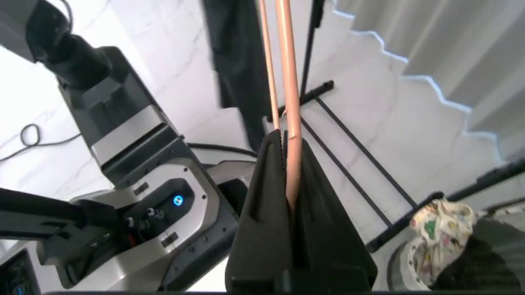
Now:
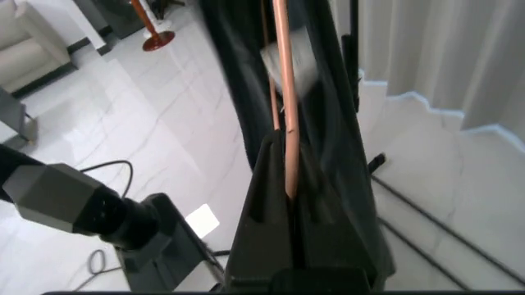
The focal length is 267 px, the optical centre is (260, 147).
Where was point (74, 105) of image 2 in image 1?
out of view
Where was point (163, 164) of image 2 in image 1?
hidden
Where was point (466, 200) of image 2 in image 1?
[386, 132]
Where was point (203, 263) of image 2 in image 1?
[150, 107]
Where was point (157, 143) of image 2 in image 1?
[106, 27]
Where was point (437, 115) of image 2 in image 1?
[388, 57]
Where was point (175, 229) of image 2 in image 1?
[126, 77]
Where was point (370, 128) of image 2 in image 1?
[327, 56]
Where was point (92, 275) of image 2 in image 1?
[26, 147]
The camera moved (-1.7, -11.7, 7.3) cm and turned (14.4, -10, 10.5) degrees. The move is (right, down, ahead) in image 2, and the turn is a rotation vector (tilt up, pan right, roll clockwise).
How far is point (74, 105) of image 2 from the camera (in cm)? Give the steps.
Same point in image 1: out of view, so can't triangulate
Estimated depth ≈ 274.0 cm
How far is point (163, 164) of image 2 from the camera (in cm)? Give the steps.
Same point in image 1: hidden, so can't triangulate
Estimated depth ≈ 170.5 cm
